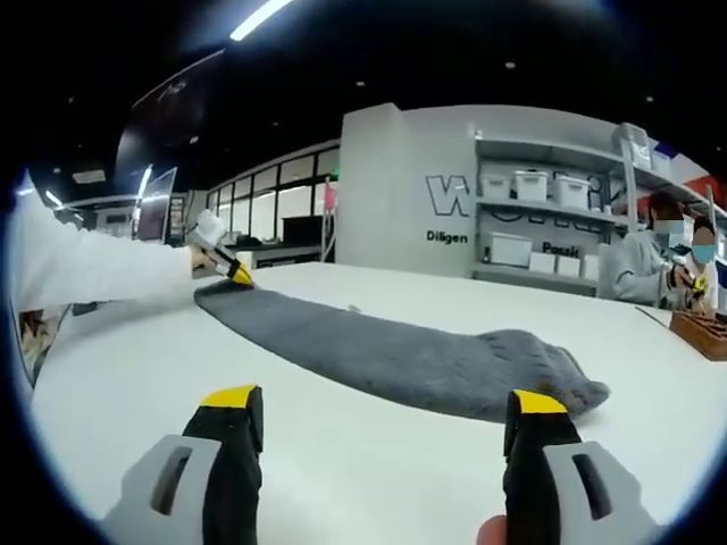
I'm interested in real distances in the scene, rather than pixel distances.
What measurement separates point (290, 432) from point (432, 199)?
2683mm

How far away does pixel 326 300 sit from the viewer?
54.9cm

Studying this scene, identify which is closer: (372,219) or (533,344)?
(533,344)

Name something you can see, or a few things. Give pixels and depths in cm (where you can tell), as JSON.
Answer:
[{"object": "towel", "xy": [398, 352], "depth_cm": 28.7}, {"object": "wooden tray", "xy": [699, 335]}]

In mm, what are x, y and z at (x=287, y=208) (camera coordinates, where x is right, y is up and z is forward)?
(-1698, 1441, 4243)

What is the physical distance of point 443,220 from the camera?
8.248ft

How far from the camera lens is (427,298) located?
23.73 inches

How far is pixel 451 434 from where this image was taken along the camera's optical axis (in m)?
0.159

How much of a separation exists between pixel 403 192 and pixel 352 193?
64.3 cm

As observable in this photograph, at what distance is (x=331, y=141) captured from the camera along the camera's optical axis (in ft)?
11.523

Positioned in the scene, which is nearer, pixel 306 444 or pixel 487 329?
pixel 306 444

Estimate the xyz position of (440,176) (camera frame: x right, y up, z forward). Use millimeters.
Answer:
(712, 1195, 2437)

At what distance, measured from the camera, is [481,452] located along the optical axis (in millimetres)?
135

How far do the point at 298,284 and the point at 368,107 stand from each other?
2.944 metres

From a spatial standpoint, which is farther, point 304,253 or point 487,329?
point 304,253

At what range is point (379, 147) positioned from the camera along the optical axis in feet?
8.514

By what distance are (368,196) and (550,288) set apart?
90.95 inches

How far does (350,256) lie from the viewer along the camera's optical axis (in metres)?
2.998
